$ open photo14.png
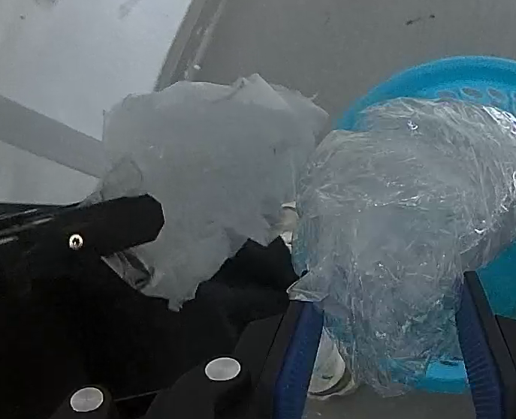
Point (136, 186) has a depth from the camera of 18cm.
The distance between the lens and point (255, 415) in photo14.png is 8cm.
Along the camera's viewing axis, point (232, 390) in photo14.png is 8cm out.
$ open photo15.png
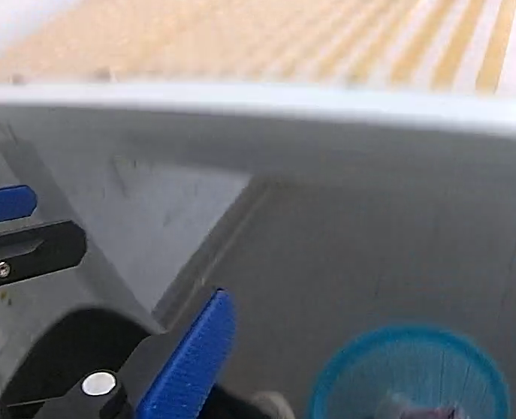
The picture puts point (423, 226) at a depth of 111cm.
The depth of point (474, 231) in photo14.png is 12cm.
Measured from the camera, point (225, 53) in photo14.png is 89cm away.
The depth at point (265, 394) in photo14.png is 8cm.
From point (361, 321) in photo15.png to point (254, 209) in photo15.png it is 51cm.
